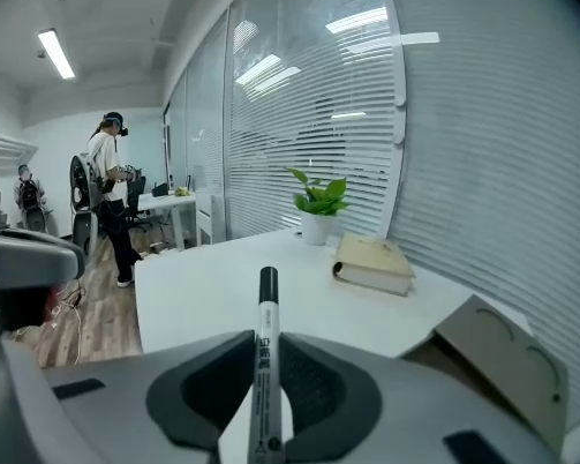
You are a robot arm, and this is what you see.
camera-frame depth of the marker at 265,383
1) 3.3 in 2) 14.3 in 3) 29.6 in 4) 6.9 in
1) 3.3 in
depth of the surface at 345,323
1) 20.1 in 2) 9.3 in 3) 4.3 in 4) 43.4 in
2) 9.3 in
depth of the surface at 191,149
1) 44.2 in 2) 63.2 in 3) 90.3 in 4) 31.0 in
2) 63.2 in
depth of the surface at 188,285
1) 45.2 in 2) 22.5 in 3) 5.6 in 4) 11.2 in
4) 11.2 in
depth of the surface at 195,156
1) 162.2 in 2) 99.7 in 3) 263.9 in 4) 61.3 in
4) 61.3 in
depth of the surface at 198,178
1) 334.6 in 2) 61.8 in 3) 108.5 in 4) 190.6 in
2) 61.8 in
